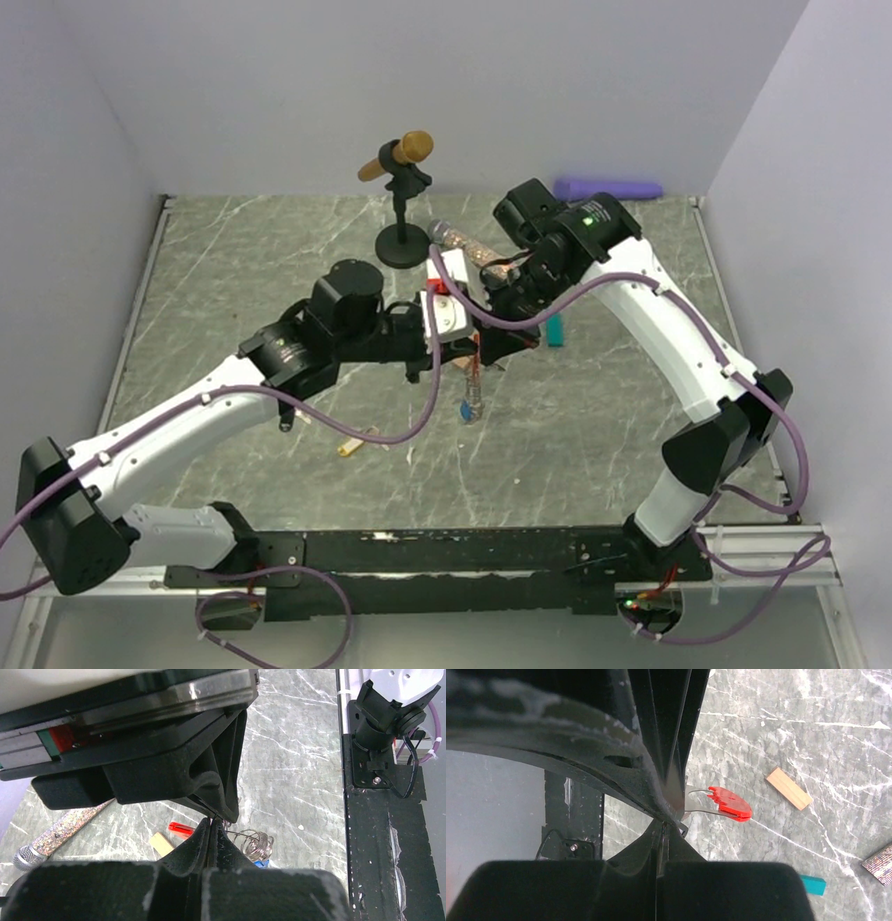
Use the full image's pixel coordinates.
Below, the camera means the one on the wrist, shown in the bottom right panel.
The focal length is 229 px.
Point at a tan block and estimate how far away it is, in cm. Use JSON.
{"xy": [789, 788], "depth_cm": 35.2}
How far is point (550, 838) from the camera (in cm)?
44.9
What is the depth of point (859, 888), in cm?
37.6
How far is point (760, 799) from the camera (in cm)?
37.6
